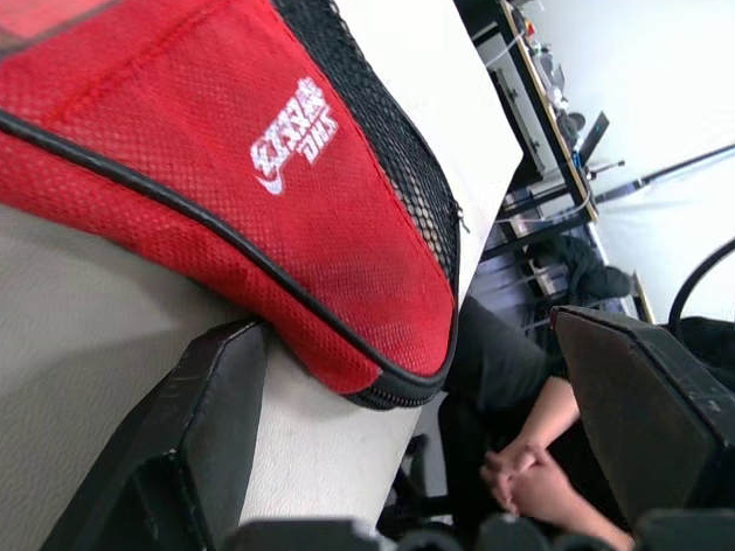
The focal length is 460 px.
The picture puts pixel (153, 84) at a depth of three inches.
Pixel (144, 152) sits three inches from the camera.
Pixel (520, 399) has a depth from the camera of thirty-four inches.
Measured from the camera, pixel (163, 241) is three inches away.
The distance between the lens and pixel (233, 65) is four inches.
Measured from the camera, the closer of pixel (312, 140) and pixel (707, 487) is pixel (707, 487).
